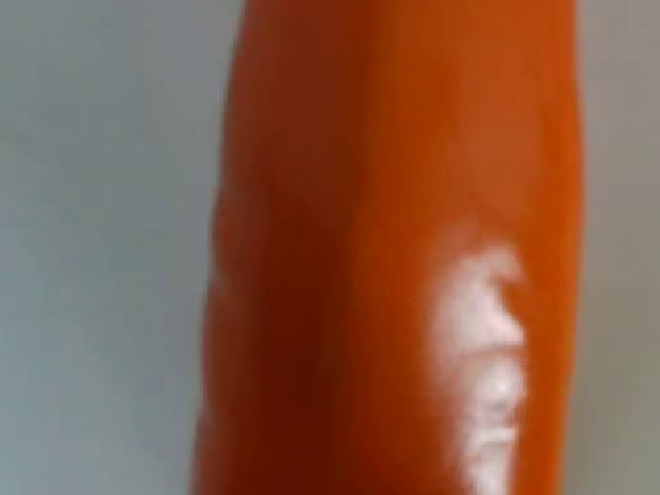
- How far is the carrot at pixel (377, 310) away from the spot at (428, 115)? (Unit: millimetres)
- Roughly 15 mm
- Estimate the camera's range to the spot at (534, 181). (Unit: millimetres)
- Roughly 92 mm
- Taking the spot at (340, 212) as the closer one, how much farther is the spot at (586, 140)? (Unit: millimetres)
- Roughly 30 mm
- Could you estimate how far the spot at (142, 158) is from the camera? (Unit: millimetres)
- Roughly 123 mm
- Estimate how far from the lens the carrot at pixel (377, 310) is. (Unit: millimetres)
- Roughly 86 mm
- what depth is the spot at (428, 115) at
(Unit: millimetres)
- Roughly 88 mm
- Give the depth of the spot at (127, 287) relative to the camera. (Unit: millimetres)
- Roughly 128 mm
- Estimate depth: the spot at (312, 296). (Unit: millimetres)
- Roughly 87 mm
